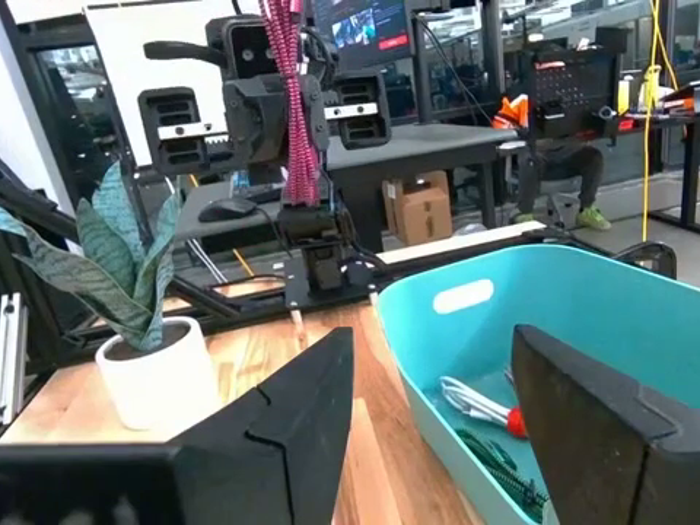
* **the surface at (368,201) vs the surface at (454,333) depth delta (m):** 0.614
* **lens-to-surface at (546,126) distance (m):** 2.116
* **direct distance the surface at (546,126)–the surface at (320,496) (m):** 2.333
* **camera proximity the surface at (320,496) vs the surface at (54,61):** surface at (320,496)
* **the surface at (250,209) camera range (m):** 0.958
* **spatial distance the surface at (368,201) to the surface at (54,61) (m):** 2.716
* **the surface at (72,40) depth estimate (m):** 2.784
